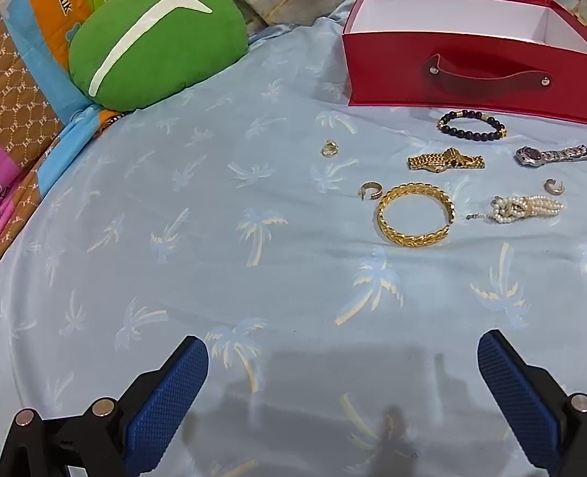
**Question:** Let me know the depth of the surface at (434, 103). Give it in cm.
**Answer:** 33.0 cm.

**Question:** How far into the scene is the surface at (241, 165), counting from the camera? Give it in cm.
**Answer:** 32.2 cm.

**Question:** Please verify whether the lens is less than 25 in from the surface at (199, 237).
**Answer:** Yes.

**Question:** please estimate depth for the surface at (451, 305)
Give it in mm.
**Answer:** 180 mm.

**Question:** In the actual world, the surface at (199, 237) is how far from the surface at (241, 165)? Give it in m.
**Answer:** 0.093 m.

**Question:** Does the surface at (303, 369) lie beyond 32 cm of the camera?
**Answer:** No.

